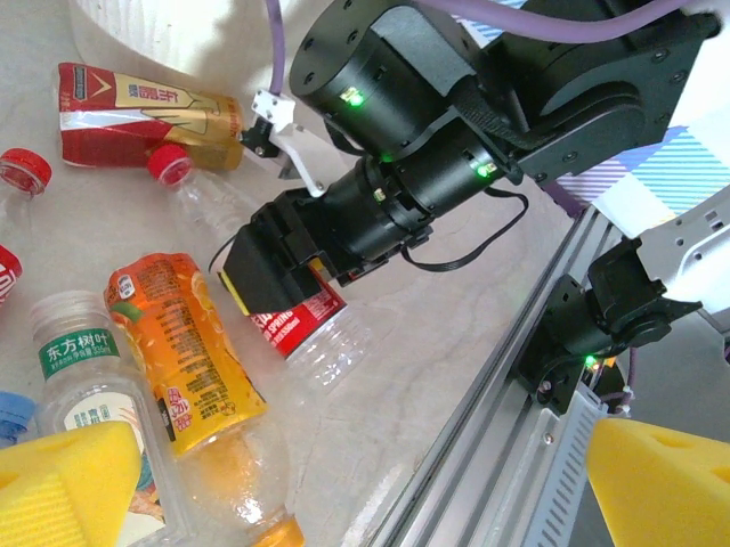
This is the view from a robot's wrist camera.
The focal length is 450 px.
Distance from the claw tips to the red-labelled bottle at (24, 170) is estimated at 327 millimetres.
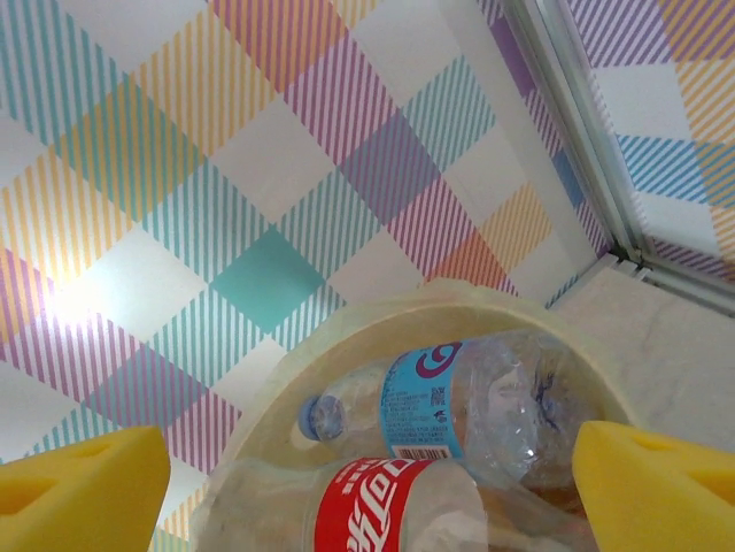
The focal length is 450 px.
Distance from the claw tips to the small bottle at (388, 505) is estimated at 109 millimetres.
